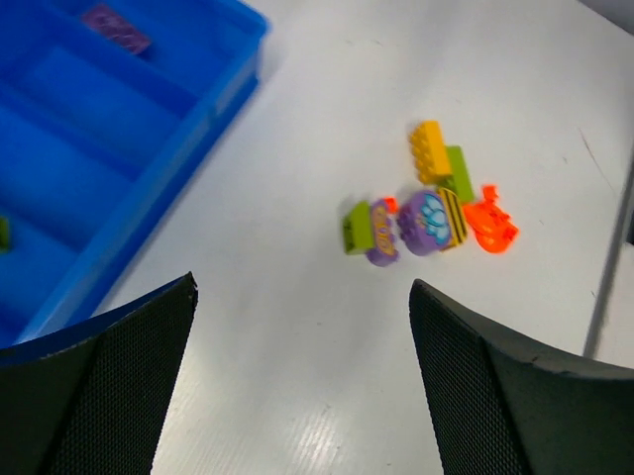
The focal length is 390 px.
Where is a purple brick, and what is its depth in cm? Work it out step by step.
Position in the image: (383, 254)
Endpoints: (372, 205), (384, 265)
Size in the image = √((384 − 372)² + (265 − 205)²) = 61 px
True size ≈ 6.0 cm
Depth = focal length × true size / size in the image = 390 × 6.0 / 61 = 38.4 cm
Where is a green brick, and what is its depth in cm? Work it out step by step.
Position in the image: (358, 227)
Endpoints: (354, 207), (360, 253)
Size in the image = √((360 − 354)² + (253 − 207)²) = 46 px
True size ≈ 4.5 cm
Depth = focal length × true size / size in the image = 390 × 4.5 / 46 = 38.2 cm
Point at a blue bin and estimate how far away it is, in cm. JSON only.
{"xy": [109, 128], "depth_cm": 37.2}
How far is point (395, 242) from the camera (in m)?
0.409
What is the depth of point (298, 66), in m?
0.438
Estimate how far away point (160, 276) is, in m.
0.352
